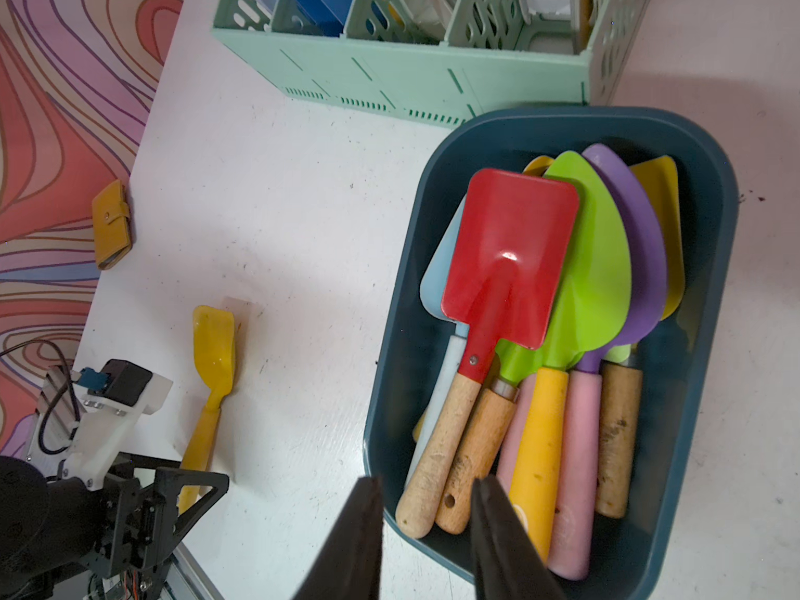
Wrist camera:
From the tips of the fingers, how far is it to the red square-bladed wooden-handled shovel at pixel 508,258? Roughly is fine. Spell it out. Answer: Fourteen centimetres.
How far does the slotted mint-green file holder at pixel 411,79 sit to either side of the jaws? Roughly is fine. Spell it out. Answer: Left two centimetres.
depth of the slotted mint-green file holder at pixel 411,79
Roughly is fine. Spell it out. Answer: Twenty-five centimetres.
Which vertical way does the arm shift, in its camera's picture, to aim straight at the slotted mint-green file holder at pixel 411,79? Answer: Up.
